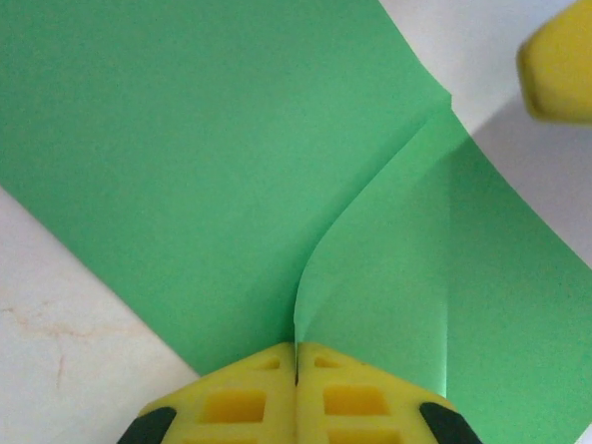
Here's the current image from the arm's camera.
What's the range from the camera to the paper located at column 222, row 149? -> Roughly 8.9 centimeters
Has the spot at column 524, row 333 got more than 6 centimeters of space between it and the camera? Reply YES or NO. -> YES
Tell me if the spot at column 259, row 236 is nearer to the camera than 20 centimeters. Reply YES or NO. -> YES
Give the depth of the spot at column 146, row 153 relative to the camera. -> Roughly 8.3 centimeters
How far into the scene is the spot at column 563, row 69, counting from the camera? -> Roughly 6.4 centimeters
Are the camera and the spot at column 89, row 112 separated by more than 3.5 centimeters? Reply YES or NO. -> YES
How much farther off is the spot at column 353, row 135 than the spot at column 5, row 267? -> Roughly 2.8 centimeters
